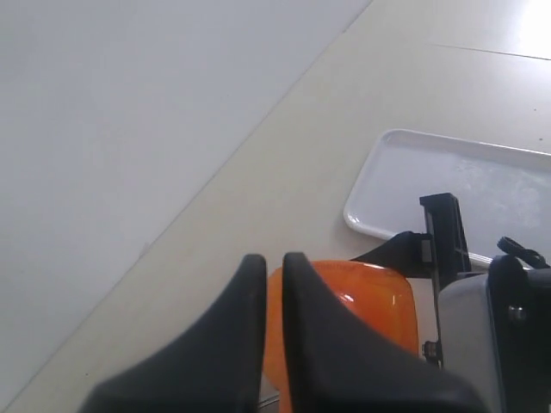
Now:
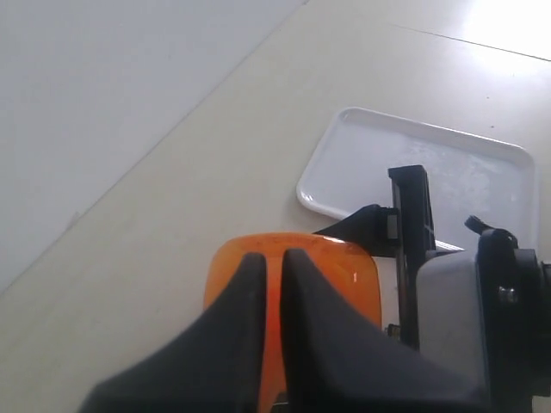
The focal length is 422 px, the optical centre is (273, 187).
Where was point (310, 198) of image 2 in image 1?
[357, 220]
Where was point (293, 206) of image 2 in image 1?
[340, 229]
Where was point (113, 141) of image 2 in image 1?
[175, 177]
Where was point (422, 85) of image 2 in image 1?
[466, 102]
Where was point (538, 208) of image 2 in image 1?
out of view
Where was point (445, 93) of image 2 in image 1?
[490, 108]
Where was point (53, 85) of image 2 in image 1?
[125, 135]
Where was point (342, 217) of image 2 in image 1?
[387, 238]
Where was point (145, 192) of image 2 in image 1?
[205, 220]
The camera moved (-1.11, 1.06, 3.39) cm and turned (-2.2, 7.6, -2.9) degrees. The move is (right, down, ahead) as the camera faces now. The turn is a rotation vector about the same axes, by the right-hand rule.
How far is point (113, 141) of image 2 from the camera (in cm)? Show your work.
In image 1: (175, 177)
Lens distortion: small
Corrected for the turn = (175, 177) rotated by (2.2, -7.6, 2.9) degrees = (115, 153)
Shift in y = 153 − 141 = 12 px
Pixels from centre = 153 − 187 = -34 px
Depth = (focal length × move down − pixels from centre × move ahead) ÷ shift = (422 × 1.06 − (-34) × 3.39) ÷ 12 = (447.32 − (-115.26)) ÷ 12 = 562.58 ÷ 12 = 46.9 cm
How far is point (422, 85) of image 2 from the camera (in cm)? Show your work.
In image 1: (466, 102)
Lens distortion: small
Corrected for the turn = (466, 102) rotated by (2.2, -7.6, 2.9) degrees = (407, 98)
Shift in x = 407 − 422 = -15 px
Pixels from centre = 407 − 273 = 134 px
Depth = (focal length × move right − pixels from centre × move ahead) ÷ shift = (422 × (-1.11) − 134 × 3.39) ÷ (-15) = (-468.42 − 454.26) ÷ (-15) = -922.68 ÷ (-15) = 61.5 cm
